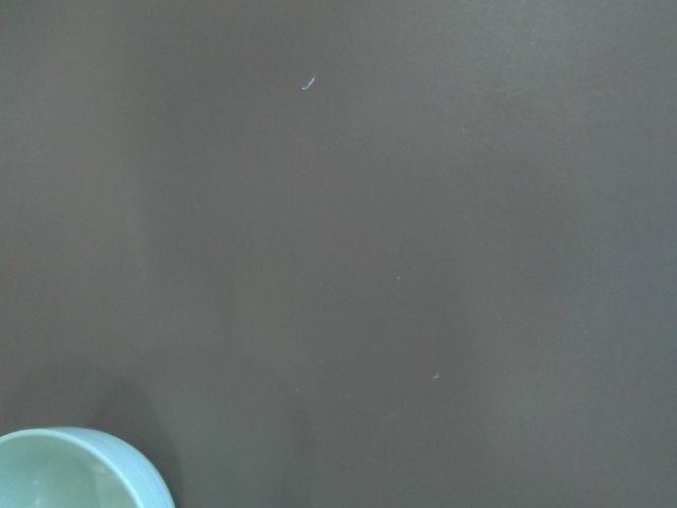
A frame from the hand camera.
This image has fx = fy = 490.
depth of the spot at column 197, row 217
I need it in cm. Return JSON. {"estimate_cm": 30.0}
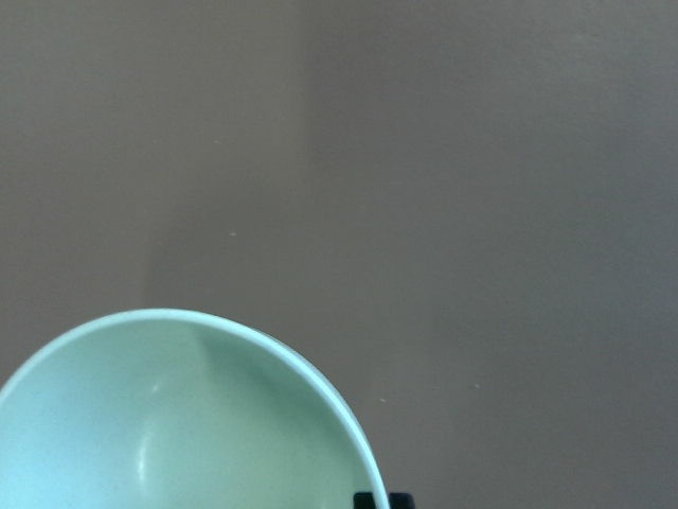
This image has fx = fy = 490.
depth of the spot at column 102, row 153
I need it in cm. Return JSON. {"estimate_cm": 32.0}
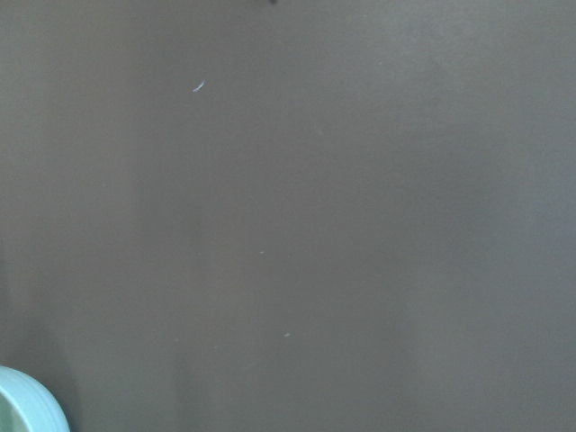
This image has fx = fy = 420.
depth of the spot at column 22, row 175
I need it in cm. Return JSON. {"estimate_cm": 32.3}
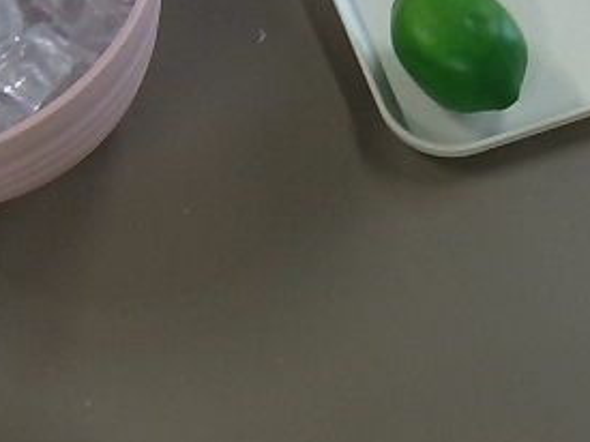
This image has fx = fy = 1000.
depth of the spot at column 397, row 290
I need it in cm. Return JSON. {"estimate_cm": 43.1}
